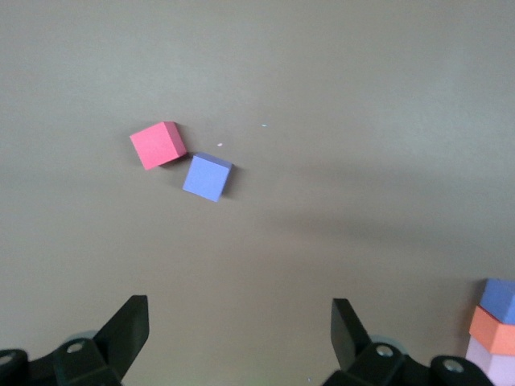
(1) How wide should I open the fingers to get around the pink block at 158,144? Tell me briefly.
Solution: Somewhere near 2.8 inches.
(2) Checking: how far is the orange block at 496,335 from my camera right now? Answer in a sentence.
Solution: The camera is 22.1 inches from the orange block at 496,335.
